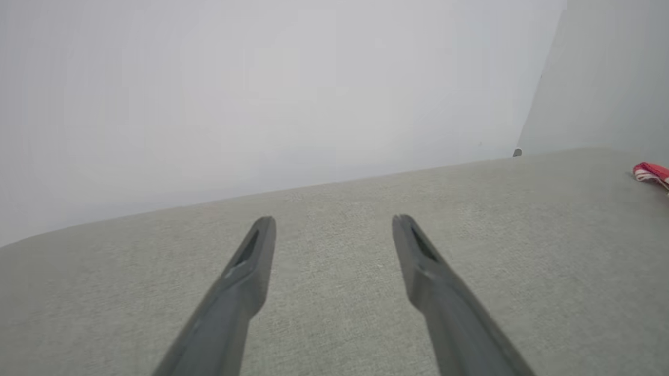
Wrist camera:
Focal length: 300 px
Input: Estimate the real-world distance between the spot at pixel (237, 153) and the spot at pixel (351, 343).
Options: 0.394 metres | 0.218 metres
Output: 0.394 metres
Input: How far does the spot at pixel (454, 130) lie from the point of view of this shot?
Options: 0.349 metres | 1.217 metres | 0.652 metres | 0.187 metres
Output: 0.652 metres
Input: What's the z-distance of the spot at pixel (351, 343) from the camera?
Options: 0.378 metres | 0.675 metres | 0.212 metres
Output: 0.212 metres
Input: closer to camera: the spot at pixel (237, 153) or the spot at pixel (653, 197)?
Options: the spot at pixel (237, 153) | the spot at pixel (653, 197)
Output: the spot at pixel (653, 197)
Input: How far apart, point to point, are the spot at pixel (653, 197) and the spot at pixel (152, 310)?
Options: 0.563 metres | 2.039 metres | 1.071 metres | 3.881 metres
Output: 0.563 metres
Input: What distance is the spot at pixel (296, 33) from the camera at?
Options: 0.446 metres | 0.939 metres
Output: 0.446 metres
